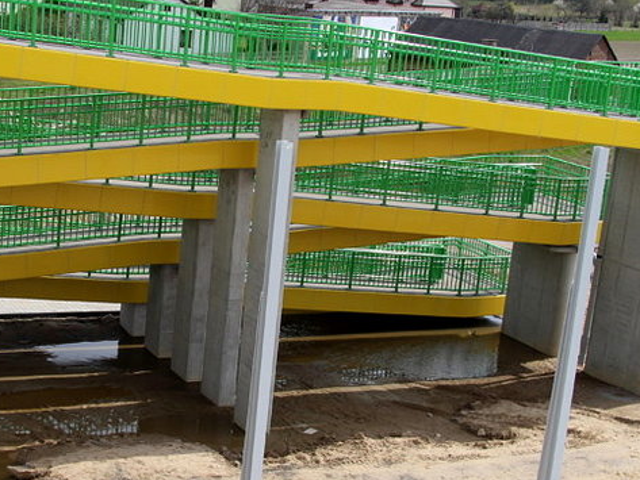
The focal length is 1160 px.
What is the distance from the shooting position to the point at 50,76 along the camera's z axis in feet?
47.4

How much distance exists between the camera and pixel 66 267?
18.3 metres

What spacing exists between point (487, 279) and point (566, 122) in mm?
6364

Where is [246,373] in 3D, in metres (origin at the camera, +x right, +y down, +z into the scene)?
(-1.09, 2.00, 17.37)

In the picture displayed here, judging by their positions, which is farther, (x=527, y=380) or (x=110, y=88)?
(x=527, y=380)

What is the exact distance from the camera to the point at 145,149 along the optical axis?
16.4m

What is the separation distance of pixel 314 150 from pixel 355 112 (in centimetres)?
108

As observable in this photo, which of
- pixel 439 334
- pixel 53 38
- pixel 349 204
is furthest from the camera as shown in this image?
pixel 439 334

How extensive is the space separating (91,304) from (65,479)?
8279 millimetres

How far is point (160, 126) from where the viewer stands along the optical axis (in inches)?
670

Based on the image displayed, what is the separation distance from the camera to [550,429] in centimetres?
1140

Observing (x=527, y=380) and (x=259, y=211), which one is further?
(x=527, y=380)

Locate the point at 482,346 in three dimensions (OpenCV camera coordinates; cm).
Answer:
(316, 209, 2325)

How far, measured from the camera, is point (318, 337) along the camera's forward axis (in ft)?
74.6

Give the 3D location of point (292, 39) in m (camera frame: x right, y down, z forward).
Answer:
(-0.38, -2.84, 16.47)

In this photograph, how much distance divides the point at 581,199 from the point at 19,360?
11.0 m

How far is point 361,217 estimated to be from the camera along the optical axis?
19663 mm

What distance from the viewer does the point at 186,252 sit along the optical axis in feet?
62.7

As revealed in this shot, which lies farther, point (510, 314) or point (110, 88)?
point (510, 314)

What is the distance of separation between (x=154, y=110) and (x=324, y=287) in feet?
19.6

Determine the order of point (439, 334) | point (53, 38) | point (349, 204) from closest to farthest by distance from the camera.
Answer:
point (53, 38), point (349, 204), point (439, 334)

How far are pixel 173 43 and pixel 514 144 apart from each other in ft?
23.3

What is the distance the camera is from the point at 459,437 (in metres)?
18.3
